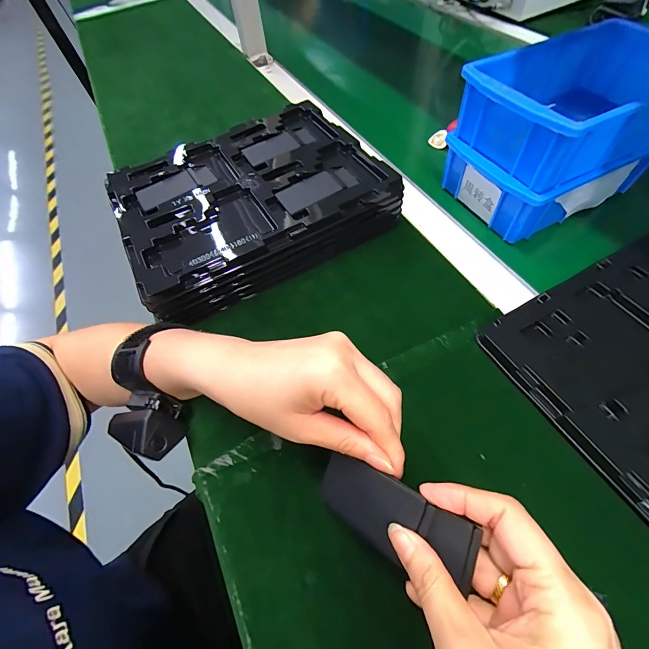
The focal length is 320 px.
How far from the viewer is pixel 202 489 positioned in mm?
242

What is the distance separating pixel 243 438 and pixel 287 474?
0.045 meters

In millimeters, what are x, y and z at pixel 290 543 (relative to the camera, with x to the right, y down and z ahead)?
(-23, 150, 220)

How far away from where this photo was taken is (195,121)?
514 mm

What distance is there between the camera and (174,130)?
52.0 centimetres

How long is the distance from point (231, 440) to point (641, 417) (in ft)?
1.017

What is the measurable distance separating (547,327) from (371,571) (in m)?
0.238

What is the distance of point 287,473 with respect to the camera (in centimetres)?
24.4

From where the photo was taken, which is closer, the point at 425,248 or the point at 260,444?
the point at 260,444

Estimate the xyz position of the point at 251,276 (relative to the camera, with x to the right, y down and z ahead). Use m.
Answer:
(-0.071, -0.046, 0.310)

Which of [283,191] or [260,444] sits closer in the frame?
[260,444]

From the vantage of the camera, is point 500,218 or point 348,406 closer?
point 348,406

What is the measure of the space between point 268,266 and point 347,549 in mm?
239

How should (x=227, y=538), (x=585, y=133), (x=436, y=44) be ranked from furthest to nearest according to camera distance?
(x=436, y=44)
(x=585, y=133)
(x=227, y=538)

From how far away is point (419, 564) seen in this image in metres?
0.156

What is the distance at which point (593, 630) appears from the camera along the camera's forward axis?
113mm

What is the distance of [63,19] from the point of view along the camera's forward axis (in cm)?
82.2

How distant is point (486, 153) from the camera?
0.321 metres

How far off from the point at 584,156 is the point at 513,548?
31.2cm

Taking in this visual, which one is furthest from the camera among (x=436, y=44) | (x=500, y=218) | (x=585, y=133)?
(x=436, y=44)

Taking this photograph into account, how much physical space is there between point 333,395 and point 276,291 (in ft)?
0.614

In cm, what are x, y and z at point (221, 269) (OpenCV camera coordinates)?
(-9.4, -5.0, 29.1)

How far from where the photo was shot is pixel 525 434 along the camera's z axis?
0.239 m
